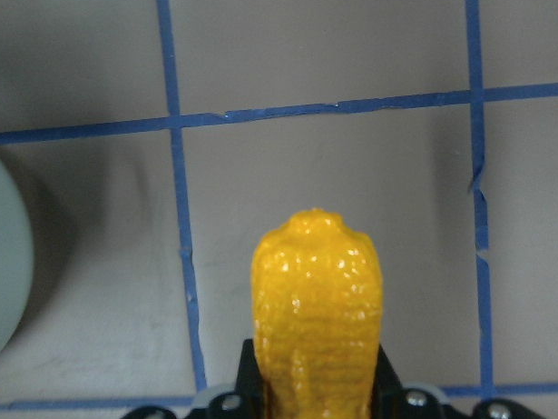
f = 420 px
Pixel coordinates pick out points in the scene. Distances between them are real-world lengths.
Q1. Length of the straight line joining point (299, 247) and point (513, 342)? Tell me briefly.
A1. ~32.4 cm

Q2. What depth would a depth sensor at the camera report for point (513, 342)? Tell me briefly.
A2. I'd estimate 36.8 cm.

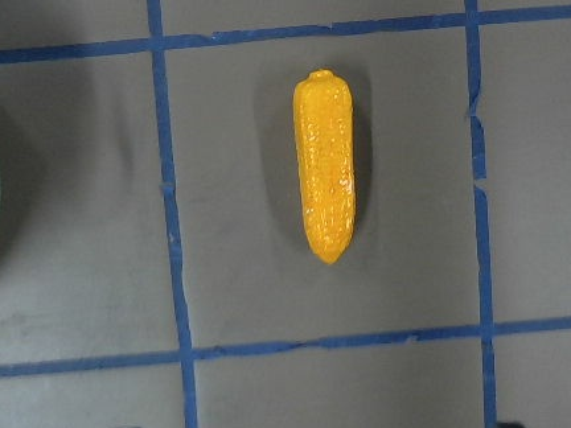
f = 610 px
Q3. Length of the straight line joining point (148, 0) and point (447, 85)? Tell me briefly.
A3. ~23.2 cm

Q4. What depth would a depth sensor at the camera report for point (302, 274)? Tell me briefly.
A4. I'd estimate 47.5 cm.

